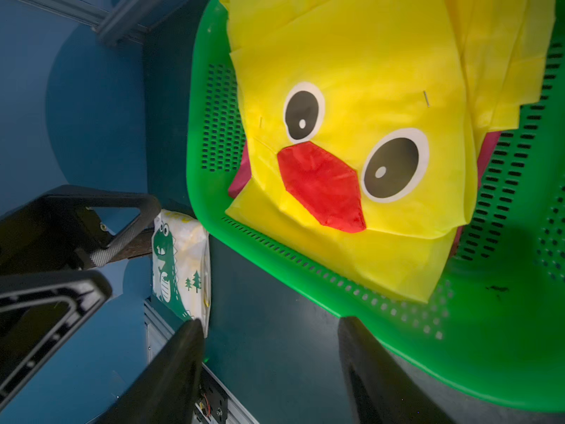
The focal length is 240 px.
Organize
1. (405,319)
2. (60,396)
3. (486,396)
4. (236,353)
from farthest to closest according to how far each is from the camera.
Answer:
(60,396) → (236,353) → (405,319) → (486,396)

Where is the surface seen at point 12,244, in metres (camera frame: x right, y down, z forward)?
(-0.161, 0.018, 0.129)

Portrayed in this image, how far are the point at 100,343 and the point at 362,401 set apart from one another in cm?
86.8

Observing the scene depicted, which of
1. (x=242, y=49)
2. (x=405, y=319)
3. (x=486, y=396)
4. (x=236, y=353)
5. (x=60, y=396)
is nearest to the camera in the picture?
(x=486, y=396)

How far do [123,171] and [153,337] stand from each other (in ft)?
1.577

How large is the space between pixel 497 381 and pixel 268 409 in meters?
0.380

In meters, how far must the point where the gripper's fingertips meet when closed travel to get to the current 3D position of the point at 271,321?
0.313

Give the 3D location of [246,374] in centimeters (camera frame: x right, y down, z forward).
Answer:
(-6.8, 27.9, 44.3)

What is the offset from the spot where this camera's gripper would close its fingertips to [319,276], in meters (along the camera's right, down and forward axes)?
(0.040, 0.007, 0.126)

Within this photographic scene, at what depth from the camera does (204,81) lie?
0.291 m

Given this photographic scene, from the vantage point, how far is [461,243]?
0.731 feet

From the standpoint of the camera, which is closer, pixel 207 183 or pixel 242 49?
pixel 242 49

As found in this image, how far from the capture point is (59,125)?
49.8cm

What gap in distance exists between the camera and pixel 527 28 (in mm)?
148

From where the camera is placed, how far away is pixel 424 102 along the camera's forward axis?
0.183 meters

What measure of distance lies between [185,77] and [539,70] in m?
0.508

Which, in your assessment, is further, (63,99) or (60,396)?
(60,396)

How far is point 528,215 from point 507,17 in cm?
13.0

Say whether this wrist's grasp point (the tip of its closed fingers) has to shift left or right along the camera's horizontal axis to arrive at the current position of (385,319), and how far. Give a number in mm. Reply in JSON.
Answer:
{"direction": "right", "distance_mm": 83}

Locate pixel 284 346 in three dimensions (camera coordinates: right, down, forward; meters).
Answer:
(0.002, 0.194, 0.375)

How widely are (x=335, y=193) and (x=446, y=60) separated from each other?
0.119 m

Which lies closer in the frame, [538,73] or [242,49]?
[538,73]

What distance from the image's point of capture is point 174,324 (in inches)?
24.42

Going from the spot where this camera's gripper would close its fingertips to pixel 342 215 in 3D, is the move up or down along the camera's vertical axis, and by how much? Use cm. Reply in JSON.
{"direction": "up", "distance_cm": 4.6}

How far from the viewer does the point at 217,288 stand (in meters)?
0.472

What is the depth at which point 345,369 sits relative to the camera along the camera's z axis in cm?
9.6

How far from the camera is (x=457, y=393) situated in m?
0.246
